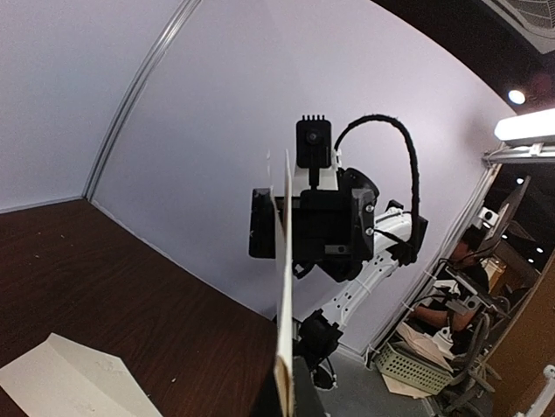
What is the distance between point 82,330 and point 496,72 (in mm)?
3135

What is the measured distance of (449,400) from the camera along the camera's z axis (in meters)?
1.482

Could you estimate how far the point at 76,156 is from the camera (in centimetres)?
68.5

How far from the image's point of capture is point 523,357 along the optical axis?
1.704 m

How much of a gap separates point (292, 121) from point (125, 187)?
1.749ft

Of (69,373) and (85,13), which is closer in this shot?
(69,373)

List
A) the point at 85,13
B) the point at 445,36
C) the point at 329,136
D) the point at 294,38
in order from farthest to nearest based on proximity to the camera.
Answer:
the point at 445,36 > the point at 294,38 > the point at 85,13 > the point at 329,136

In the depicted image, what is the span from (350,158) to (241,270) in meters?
0.430

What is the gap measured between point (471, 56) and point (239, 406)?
2.977 m

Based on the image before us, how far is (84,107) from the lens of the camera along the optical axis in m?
0.620

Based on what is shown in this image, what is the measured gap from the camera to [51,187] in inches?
24.87

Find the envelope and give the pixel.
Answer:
(285, 288)

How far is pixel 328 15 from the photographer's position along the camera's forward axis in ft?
2.355

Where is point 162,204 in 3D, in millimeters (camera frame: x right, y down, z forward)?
(-336, -14, 814)

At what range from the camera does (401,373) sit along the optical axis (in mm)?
737

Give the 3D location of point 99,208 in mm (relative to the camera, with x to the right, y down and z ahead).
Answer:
(-555, -3, 805)

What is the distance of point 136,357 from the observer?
1.317 feet

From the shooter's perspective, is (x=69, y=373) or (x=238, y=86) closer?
(x=69, y=373)
